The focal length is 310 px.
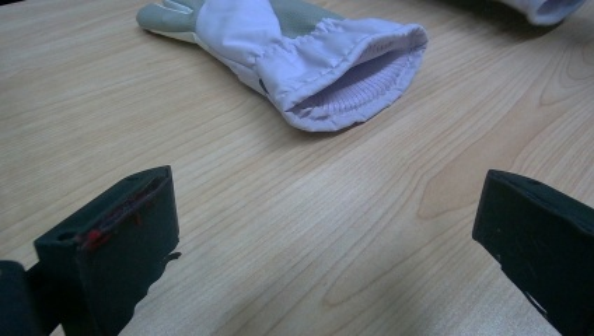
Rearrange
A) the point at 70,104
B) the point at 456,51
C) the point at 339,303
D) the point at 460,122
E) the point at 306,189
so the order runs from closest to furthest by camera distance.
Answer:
1. the point at 339,303
2. the point at 306,189
3. the point at 460,122
4. the point at 70,104
5. the point at 456,51

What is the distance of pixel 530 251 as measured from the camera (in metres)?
0.070

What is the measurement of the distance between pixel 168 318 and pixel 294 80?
0.409ft

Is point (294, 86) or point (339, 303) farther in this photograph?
point (294, 86)

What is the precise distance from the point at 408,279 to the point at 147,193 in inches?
3.98

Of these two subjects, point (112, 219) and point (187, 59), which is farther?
point (187, 59)

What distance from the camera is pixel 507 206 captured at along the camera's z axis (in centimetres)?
7.5

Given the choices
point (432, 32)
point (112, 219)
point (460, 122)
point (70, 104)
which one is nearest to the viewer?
point (112, 219)

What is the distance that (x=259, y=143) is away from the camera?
177 mm

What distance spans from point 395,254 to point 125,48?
0.899 ft

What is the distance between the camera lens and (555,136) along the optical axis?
0.569 ft

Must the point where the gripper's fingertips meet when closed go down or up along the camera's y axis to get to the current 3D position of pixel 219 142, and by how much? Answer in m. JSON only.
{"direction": "up", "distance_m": 0.023}

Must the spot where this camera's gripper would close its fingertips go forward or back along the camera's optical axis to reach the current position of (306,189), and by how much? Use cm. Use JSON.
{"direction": "forward", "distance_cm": 3.9}

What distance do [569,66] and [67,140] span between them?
34.6cm

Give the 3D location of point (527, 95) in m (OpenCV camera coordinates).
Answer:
(0.152, -0.048, 0.199)

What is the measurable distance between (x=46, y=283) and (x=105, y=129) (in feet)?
0.522

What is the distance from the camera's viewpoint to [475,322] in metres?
0.110

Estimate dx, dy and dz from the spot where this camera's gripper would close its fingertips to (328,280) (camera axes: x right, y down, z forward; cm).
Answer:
(0.3, 3.8, 0.8)

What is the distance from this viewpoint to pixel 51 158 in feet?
0.565

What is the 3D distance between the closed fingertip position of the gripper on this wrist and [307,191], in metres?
0.039

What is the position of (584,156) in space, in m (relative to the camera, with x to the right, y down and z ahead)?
(0.155, -0.007, 0.163)

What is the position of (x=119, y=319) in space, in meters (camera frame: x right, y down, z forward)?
(-0.038, 0.033, 0.065)

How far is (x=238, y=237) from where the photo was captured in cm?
13.6

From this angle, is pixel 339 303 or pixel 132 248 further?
pixel 339 303

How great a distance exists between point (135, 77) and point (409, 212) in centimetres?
21.6

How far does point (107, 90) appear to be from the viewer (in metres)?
0.219

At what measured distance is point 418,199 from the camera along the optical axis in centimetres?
14.7
